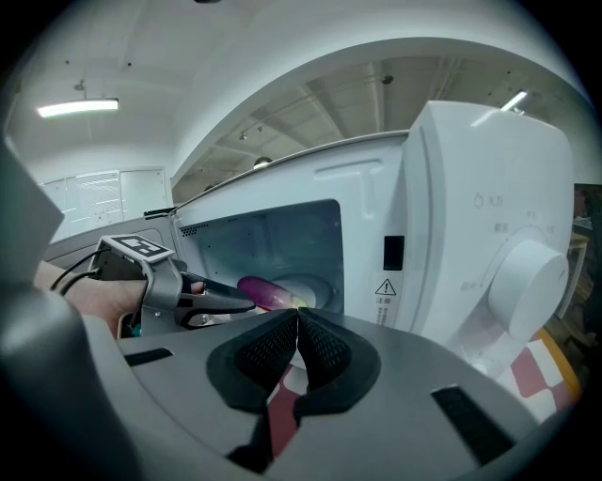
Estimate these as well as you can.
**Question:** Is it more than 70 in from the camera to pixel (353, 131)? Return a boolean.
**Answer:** True

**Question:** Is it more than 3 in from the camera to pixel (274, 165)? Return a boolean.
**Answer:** True

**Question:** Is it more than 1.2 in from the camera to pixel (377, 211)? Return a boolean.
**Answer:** True

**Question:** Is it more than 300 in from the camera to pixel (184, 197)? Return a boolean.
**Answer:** False

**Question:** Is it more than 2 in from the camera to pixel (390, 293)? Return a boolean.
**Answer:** True

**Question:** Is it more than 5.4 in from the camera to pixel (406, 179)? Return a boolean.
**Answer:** False

